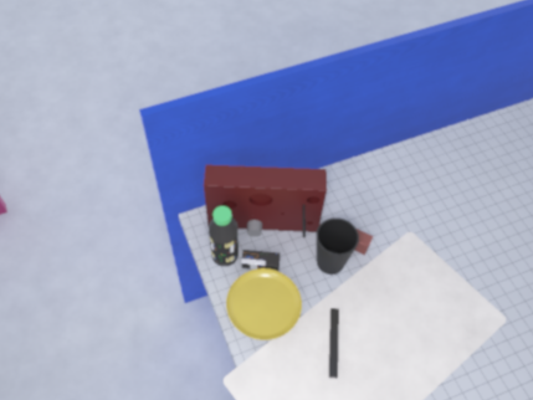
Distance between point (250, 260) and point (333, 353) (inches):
8.6
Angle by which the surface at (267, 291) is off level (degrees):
0
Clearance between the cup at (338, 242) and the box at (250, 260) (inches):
2.6
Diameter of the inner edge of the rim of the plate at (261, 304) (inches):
5.1
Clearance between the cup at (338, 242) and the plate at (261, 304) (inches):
2.3
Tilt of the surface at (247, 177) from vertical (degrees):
90
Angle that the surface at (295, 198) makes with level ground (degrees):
90
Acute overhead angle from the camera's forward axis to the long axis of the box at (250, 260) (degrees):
88
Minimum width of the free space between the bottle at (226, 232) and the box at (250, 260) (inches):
0.3
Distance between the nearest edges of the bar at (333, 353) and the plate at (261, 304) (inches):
2.0
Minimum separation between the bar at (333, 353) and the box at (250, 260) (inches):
4.5
